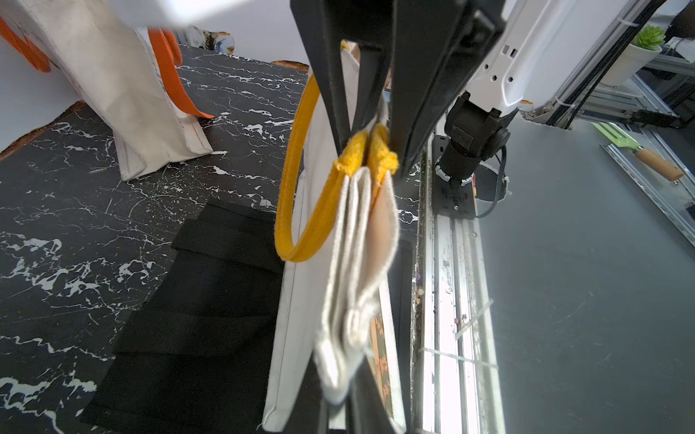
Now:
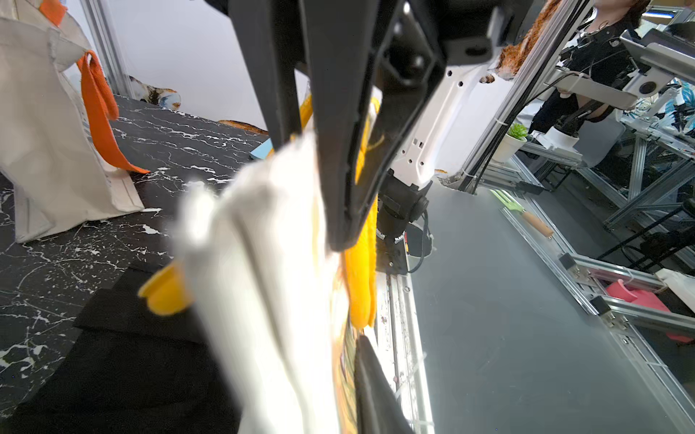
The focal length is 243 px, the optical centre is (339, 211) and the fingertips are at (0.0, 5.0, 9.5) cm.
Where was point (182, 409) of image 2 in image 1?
[258, 322]
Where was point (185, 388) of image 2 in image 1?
[260, 305]
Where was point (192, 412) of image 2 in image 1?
[265, 325]
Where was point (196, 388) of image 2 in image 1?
[268, 306]
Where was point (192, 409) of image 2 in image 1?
[265, 323]
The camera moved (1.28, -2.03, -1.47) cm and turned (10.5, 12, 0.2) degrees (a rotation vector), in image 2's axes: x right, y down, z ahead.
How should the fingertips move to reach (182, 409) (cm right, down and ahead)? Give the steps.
In image 1: (258, 322)
Lens distortion: small, but non-square pixels can throw off triangulation
Depth ≈ 25.1 cm
Right of the camera ≈ -16.3 cm
Down from the camera ≈ 19.3 cm
From the fingertips = (right, down, depth) - fingertips = (-16.3, 19.3, 25.1) - (0.0, 5.0, 9.5) = (-16.3, 14.3, 15.6) cm
If I closed now, would that point be between the fingertips? no
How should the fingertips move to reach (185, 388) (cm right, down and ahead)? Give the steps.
In image 1: (260, 305)
Lens distortion: small, but non-square pixels can throw off triangulation
Depth ≈ 26.2 cm
Right of the camera ≈ -16.6 cm
Down from the camera ≈ 18.0 cm
From the fingertips = (right, down, depth) - fingertips = (-16.6, 18.0, 26.2) - (0.0, 5.0, 9.5) = (-16.6, 13.0, 16.7) cm
If I closed now, would that point be between the fingertips? no
